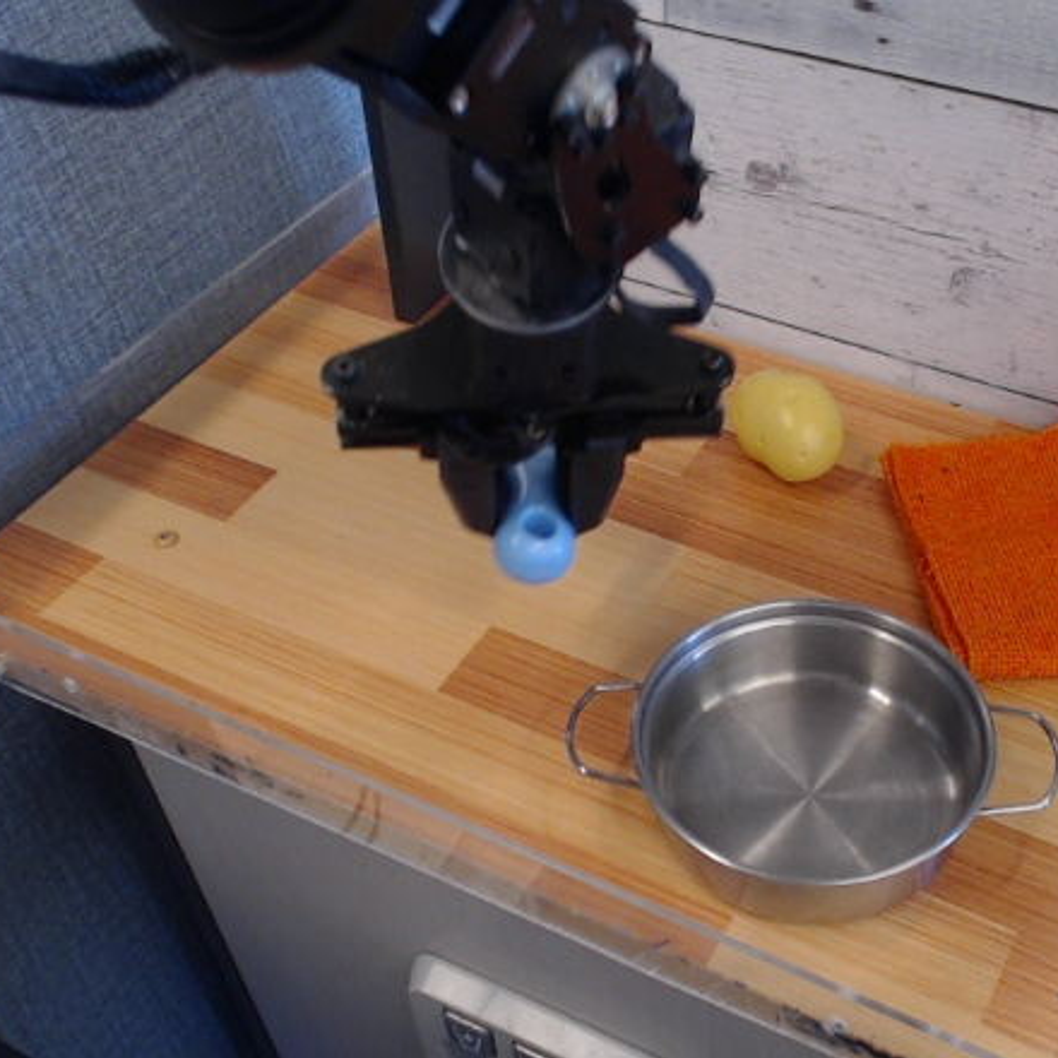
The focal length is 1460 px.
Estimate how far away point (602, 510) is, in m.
0.410
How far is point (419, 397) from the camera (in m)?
0.358
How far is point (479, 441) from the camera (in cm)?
37.5
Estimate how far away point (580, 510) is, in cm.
40.9
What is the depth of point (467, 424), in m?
0.372
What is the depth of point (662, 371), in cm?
36.9
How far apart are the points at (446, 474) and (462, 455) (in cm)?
1.1
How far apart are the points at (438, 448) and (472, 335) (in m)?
0.045
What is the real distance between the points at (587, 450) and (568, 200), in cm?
10.7
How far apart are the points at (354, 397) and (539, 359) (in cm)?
5.0
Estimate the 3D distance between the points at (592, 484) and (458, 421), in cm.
4.1
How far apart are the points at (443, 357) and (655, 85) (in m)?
0.094
